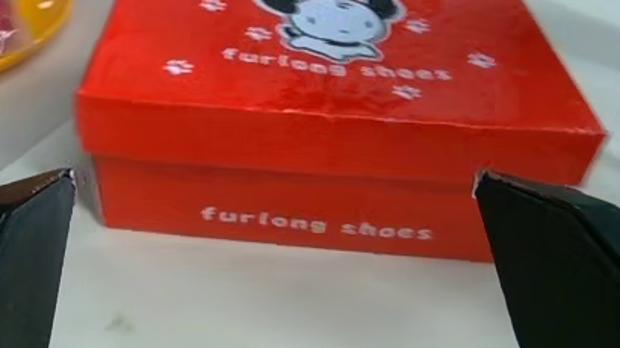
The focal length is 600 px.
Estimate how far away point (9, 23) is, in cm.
36.9
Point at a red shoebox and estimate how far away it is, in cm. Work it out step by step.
Pixel: (307, 96)
Edge pixels: (86, 76), (598, 122)
Span in pixels = sqrt((598 - 86)^2 + (122 - 76)^2) = 514 px
Real span ≈ 20.8 cm
Distance from the camera = focal length * real span / span in pixels = 600 * 20.8 / 514 = 24.3 cm
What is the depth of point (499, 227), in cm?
9.5
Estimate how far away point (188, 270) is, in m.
0.277
